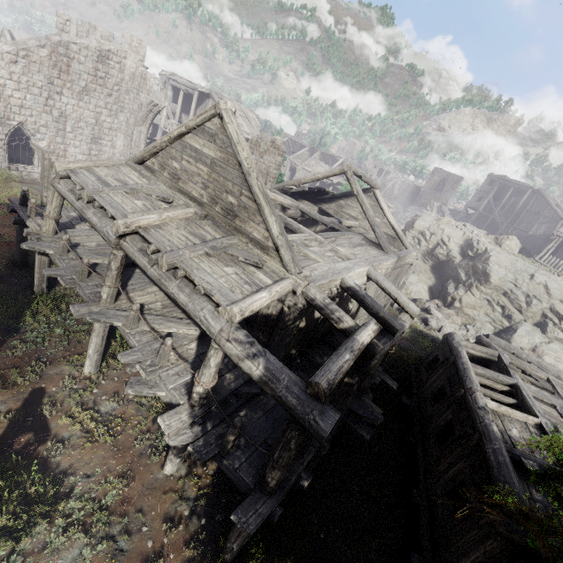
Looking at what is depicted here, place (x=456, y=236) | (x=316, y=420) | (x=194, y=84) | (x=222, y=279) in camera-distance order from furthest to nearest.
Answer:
(x=194, y=84)
(x=456, y=236)
(x=222, y=279)
(x=316, y=420)

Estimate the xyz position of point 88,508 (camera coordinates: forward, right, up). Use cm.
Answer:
(652, -446, -523)

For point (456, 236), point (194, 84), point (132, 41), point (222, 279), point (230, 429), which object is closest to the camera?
point (230, 429)

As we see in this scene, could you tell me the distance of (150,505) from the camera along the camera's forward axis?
274 inches

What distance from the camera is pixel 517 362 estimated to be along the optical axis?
42.7 ft

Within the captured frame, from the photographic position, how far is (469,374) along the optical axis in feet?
34.5

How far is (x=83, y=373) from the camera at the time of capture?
9.33 meters

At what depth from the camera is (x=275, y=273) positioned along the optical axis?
7.69 m

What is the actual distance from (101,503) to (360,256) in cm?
1147

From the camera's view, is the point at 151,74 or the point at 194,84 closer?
the point at 151,74

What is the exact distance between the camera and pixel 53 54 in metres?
18.7

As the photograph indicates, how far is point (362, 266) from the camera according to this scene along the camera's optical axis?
10.6 metres

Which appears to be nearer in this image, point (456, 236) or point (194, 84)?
point (456, 236)

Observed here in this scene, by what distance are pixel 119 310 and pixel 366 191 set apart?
1718 cm

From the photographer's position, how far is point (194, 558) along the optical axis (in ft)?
21.0

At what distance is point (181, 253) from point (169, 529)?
6564 mm

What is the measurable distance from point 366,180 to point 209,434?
16.5 m

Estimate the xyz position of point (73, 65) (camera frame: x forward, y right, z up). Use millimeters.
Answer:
(19728, -14468, 15080)

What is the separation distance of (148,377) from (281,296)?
388cm

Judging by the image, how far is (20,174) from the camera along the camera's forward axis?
67.7ft

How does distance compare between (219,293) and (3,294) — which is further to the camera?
(3,294)

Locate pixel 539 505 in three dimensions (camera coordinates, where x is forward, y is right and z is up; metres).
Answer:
(6.62, 6.02, -5.22)

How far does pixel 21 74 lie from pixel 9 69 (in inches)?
23.8
